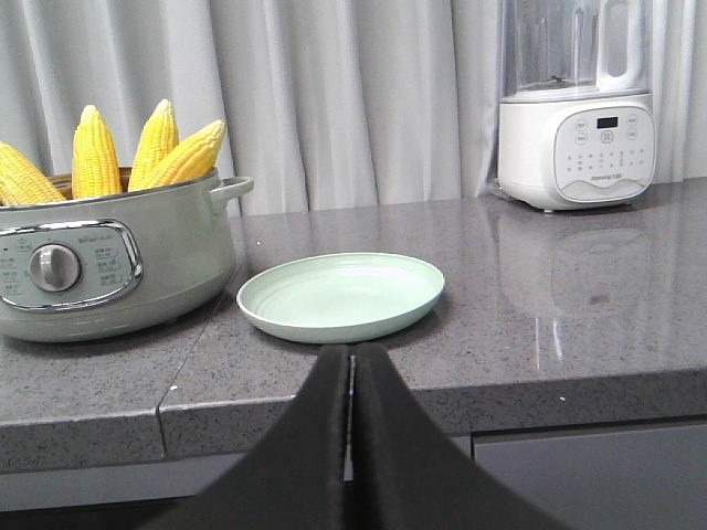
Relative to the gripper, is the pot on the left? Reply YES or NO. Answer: YES
